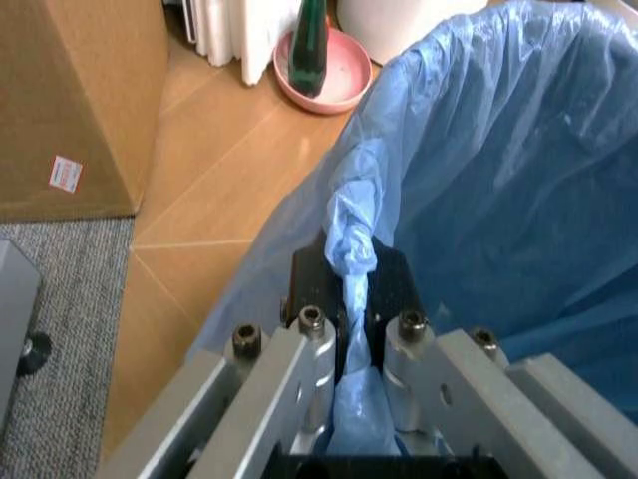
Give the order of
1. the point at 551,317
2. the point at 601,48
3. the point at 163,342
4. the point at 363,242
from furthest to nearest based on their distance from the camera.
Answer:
the point at 163,342, the point at 551,317, the point at 601,48, the point at 363,242

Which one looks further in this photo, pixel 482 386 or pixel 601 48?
pixel 601 48

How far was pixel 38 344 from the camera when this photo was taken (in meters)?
0.39

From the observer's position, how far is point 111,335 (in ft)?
1.39

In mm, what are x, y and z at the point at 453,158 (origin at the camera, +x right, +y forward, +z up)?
(79, 186, 37)

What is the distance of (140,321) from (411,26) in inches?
25.79

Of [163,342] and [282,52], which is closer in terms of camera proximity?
[163,342]

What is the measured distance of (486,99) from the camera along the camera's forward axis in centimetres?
16.2

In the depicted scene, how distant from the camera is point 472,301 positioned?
10.00 inches

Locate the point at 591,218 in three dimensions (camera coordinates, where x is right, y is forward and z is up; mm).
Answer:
(166, 193, 12)

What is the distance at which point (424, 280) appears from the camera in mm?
256

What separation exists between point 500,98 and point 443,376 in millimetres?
139

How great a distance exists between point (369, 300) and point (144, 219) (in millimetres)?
489

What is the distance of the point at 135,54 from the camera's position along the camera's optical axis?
1.545ft

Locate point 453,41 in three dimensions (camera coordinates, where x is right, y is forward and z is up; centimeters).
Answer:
(6.2, 14.4, 6.8)

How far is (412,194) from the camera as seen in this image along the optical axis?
0.668 ft

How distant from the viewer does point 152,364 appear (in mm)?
414

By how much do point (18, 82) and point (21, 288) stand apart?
0.560 ft

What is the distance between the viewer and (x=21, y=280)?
370 millimetres

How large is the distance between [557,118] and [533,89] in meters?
0.02

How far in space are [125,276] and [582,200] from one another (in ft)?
1.67

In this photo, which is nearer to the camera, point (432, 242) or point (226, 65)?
point (432, 242)

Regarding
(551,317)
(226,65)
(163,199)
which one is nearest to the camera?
(551,317)
